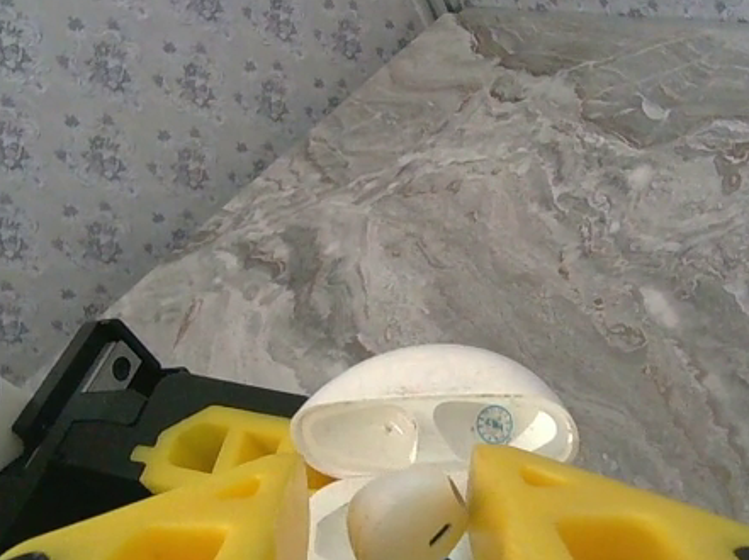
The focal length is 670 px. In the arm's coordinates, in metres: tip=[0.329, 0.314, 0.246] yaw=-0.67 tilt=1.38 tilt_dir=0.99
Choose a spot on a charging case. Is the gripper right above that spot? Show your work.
Charging case: pixel (418, 404)
Where the gripper would land: (391, 482)
Offset right in the image: about 0.003 m
Offset up in the image: about 0.014 m
Image right, in the arm's axes = (cos(yaw), sin(yaw)) = (cos(-0.67), sin(-0.67)) = (0.784, -0.621)
Image up, in the arm's axes = (-sin(yaw), cos(yaw)) = (0.621, 0.784)
Move = offset right * image right + offset up * image up = 0.003 * (0.784, -0.621) + 0.014 * (0.621, 0.784) = (0.011, 0.009) m
Goal = tip + move = (0.329, 0.314) + (0.011, 0.009) = (0.340, 0.323) m
Length of the move = sqrt(0.011^2 + 0.009^2) = 0.014 m
Lined up (within 0.02 m)? 0.014 < 0.02, so yes
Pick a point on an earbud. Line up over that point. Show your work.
Earbud: pixel (406, 518)
Where the gripper would land: (391, 482)
Offset right in the image: about 0.002 m
Offset up in the image: about -0.006 m
Image right, in the arm's axes = (cos(yaw), sin(yaw)) = (cos(-0.67), sin(-0.67)) = (0.784, -0.621)
Image up, in the arm's axes = (-sin(yaw), cos(yaw)) = (0.621, 0.784)
Move = offset right * image right + offset up * image up = 0.002 * (0.784, -0.621) + (-0.006) * (0.621, 0.784) = (-0.002, -0.006) m
Goal = tip + move = (0.329, 0.314) + (-0.002, -0.006) = (0.327, 0.308) m
Length of the move = sqrt((-0.002)^2 + (-0.006)^2) = 0.006 m
Lined up before the move (within 0.02 m)? 0.006 < 0.02, so yes
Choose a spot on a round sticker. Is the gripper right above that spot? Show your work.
Round sticker: pixel (493, 421)
Where the gripper would land: (391, 482)
Offset right in the image: about 0.013 m
Offset up in the image: about 0.012 m
Image right, in the arm's axes = (cos(yaw), sin(yaw)) = (cos(-0.67), sin(-0.67)) = (0.784, -0.621)
Image up, in the arm's axes = (-sin(yaw), cos(yaw)) = (0.621, 0.784)
Move = offset right * image right + offset up * image up = 0.013 * (0.784, -0.621) + 0.012 * (0.621, 0.784) = (0.018, 0.001) m
Goal = tip + move = (0.329, 0.314) + (0.018, 0.001) = (0.347, 0.315) m
Length of the move = sqrt(0.018^2 + 0.001^2) = 0.018 m
Lined up (within 0.02 m)? 0.018 < 0.02, so yes
